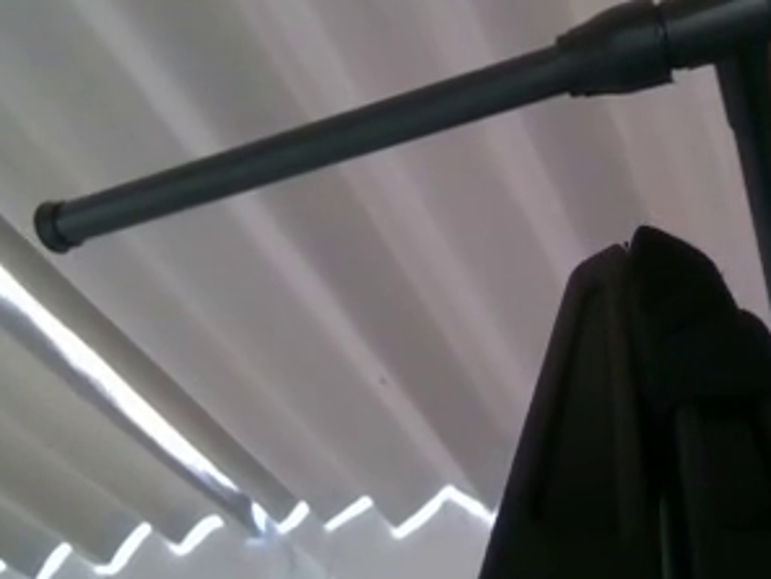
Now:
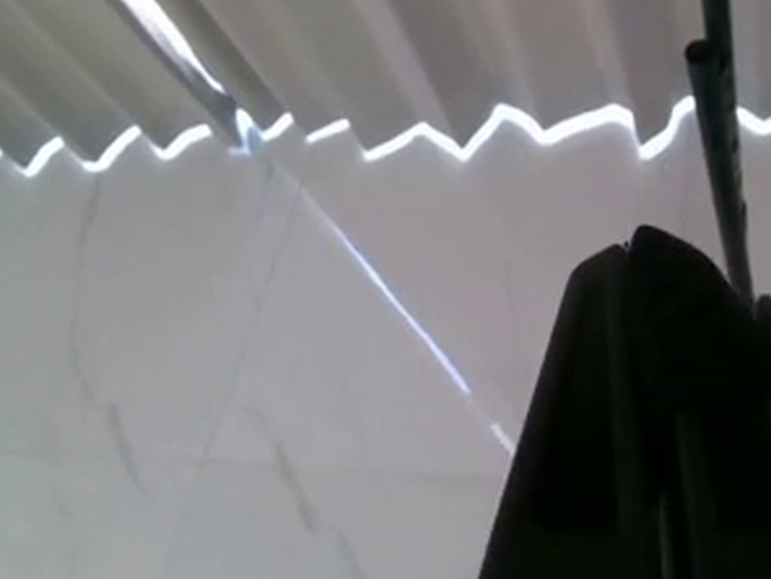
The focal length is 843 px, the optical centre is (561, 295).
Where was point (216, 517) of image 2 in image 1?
out of view
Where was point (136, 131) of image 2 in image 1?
[147, 528]
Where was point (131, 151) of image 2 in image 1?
[143, 550]
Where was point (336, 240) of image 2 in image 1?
out of view
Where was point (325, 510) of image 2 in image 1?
out of view
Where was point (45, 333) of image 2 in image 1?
out of view
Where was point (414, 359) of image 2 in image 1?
out of view
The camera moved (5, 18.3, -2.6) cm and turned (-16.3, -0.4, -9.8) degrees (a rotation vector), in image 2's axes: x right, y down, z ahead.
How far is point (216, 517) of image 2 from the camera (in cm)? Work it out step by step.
Same point in image 1: out of view, so can't triangulate
Estimated depth ≈ 134.0 cm
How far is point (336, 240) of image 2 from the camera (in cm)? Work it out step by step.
Same point in image 1: out of view, so can't triangulate
Estimated depth ≈ 156.3 cm
